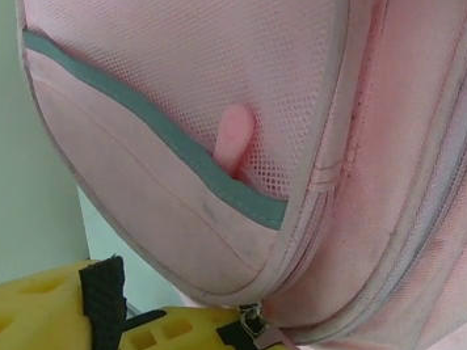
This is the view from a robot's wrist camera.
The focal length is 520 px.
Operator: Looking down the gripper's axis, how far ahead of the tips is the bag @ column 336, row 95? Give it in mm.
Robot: 71 mm.
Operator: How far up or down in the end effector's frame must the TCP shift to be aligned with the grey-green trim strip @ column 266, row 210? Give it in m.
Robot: 0.040 m down.
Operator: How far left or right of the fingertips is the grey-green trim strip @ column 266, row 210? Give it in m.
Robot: 0.014 m to the left.
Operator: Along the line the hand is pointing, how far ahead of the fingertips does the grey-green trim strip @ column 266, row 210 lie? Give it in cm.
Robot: 7.2 cm.
